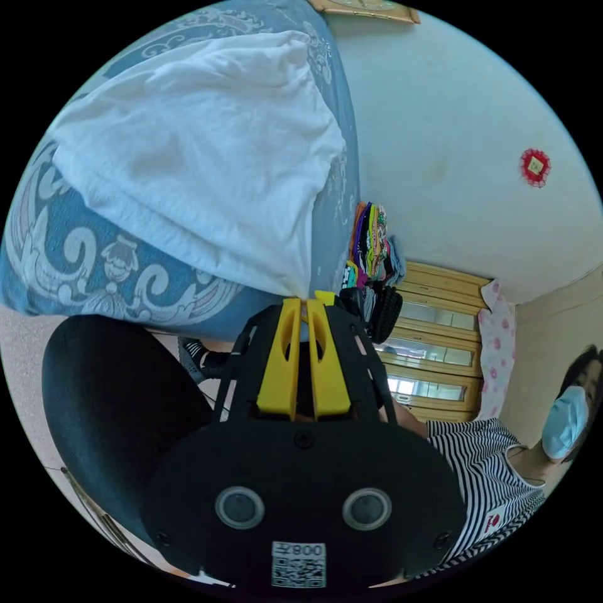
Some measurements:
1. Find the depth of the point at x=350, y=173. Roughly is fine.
102 centimetres
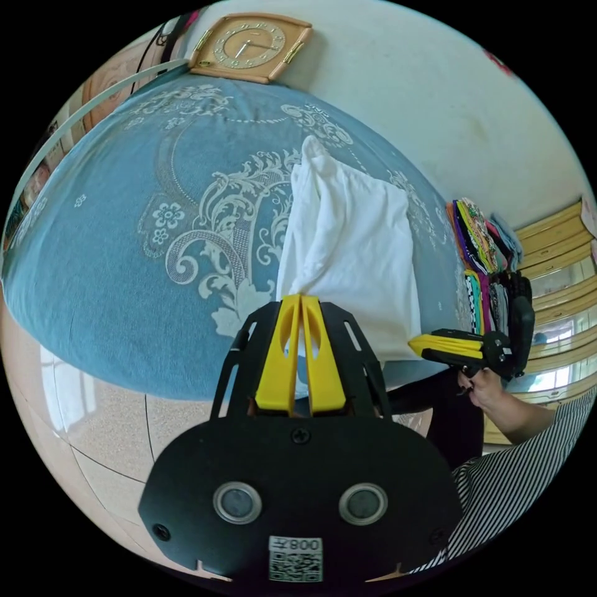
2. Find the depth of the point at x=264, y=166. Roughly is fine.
37 centimetres
